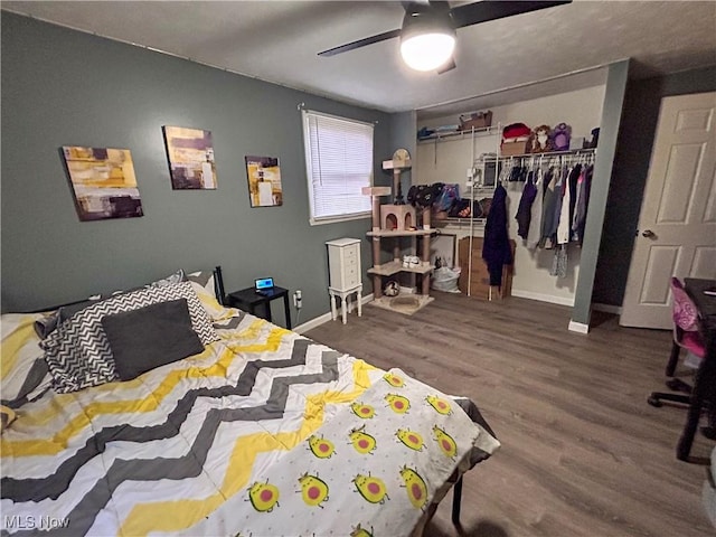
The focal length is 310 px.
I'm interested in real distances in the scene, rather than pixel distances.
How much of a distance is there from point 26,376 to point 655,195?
4633 millimetres

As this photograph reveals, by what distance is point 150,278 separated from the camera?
7.00 ft

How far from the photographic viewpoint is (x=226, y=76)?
7.82 feet

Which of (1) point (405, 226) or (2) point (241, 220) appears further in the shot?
(1) point (405, 226)

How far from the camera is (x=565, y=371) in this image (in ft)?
7.84

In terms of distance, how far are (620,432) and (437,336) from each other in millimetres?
1489

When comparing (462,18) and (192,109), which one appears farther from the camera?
(192,109)

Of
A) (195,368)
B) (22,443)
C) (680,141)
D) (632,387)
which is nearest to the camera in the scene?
(22,443)

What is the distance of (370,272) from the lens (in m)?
3.92

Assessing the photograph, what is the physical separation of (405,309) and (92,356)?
2919 mm

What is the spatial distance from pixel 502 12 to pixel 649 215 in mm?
2701

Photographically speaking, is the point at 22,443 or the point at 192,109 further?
the point at 192,109

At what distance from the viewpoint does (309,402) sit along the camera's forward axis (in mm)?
1289

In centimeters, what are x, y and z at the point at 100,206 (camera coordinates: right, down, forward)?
(-158, -38, 187)

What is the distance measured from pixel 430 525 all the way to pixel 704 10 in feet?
10.2

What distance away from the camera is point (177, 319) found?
1696 millimetres

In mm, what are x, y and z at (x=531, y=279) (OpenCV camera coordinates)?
(2227, 136, 3908)

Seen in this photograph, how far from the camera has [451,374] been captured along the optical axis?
2.44 metres

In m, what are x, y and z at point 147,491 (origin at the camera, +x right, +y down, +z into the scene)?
(-0.63, 0.67, 0.92)

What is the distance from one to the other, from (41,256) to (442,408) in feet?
7.37

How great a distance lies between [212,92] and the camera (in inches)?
91.0

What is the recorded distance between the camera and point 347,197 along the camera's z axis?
3.65 meters

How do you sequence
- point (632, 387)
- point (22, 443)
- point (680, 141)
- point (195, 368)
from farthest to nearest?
point (680, 141)
point (632, 387)
point (195, 368)
point (22, 443)
